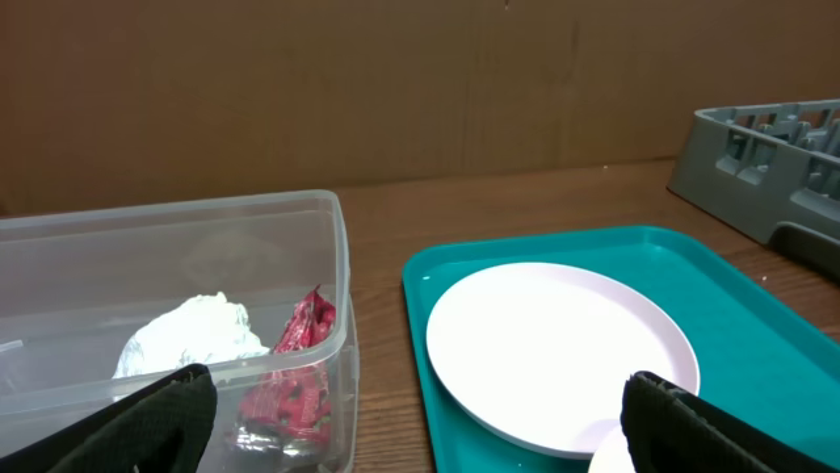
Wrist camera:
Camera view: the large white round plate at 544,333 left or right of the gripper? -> right
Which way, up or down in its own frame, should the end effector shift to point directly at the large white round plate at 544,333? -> down
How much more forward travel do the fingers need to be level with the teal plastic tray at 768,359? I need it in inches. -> 6.7
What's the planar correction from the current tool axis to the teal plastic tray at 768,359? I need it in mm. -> 257 to the right, then 145 down
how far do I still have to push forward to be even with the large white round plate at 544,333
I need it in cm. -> 19.9
